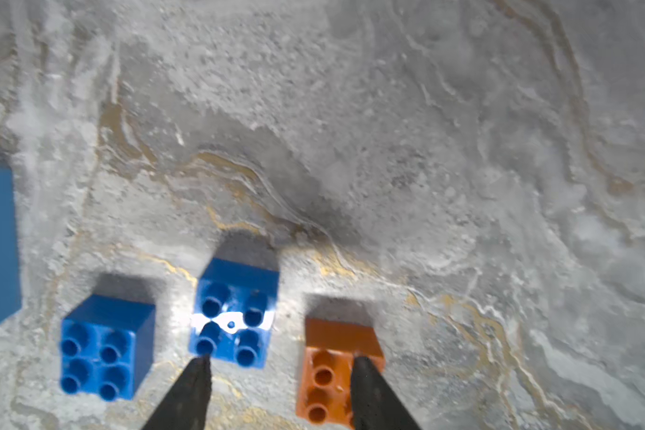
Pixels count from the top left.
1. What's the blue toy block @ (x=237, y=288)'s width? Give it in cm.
About 3.0 cm.
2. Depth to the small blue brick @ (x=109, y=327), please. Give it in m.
About 0.128 m.
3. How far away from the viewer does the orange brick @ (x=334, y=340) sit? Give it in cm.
About 13.0 cm.
